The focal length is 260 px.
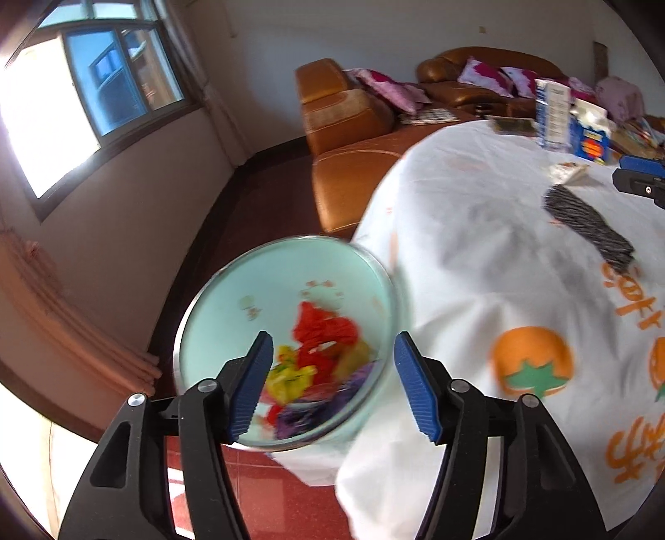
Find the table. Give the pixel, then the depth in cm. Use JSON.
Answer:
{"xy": [478, 216], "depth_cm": 21.3}

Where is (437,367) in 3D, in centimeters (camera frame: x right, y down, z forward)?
(3.9, 3.5, 8.6)

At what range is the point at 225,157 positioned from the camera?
211.9cm

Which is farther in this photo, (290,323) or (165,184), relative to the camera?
(165,184)

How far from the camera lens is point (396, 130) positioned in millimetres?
1082

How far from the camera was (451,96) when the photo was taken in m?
1.443

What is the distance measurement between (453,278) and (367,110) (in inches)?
44.96

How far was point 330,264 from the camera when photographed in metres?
0.296

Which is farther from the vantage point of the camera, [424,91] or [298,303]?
[424,91]

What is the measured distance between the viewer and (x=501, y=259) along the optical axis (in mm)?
168

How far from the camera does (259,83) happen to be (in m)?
1.928

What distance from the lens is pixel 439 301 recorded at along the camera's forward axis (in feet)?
0.558

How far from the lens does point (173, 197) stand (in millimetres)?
1342

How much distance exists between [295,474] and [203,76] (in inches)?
104.83

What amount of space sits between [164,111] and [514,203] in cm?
212.8

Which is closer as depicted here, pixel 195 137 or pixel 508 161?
pixel 508 161

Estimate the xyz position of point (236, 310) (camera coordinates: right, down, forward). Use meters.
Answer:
(-0.122, 0.047, 0.306)

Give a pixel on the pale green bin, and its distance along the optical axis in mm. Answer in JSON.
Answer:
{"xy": [233, 299], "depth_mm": 301}

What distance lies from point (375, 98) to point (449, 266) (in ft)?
4.277
